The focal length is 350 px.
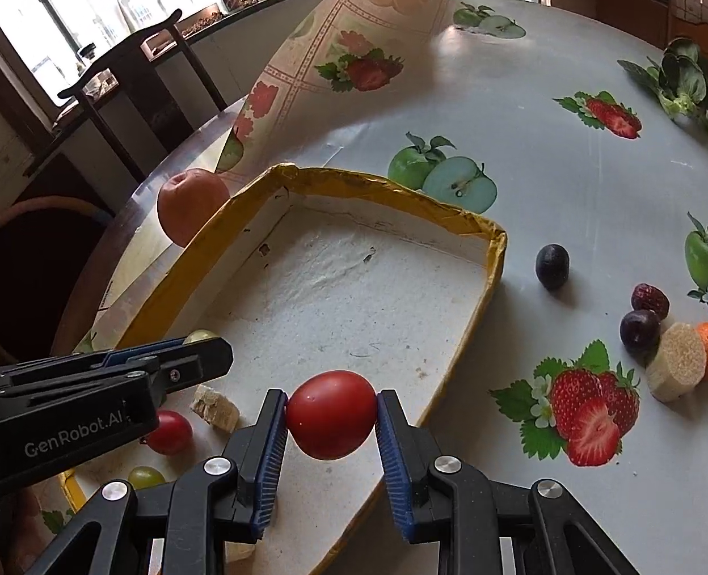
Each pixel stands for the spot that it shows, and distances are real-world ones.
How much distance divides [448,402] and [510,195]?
156 mm

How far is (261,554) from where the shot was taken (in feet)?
0.475

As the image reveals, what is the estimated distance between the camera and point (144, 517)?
5.6 centimetres

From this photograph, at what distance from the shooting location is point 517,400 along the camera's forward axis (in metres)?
0.170

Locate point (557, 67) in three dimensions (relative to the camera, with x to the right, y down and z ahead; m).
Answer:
(0.217, -0.232, 0.267)

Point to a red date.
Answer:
(650, 299)

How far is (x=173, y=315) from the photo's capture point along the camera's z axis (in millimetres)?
230

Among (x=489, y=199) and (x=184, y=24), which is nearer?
(x=489, y=199)

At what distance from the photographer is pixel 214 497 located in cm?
6.6

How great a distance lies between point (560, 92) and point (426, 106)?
138mm

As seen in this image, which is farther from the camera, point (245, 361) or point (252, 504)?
point (245, 361)

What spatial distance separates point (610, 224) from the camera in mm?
201

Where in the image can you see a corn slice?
(676,360)

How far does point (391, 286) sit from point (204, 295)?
0.139m

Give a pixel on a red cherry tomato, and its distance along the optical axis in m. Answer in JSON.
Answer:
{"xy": [332, 414], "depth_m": 0.107}

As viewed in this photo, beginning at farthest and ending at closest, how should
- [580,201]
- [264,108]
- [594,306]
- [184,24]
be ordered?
[184,24]
[264,108]
[580,201]
[594,306]

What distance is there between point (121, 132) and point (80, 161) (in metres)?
0.179

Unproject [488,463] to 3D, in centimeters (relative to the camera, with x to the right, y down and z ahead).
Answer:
(7.1, 8.9, 15.5)

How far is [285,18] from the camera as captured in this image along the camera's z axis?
38.40 inches

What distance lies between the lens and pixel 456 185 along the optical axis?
0.834 ft

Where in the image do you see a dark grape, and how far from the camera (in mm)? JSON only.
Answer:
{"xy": [551, 265], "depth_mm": 189}

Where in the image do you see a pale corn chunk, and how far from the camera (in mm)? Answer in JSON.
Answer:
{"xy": [215, 406], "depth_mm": 179}
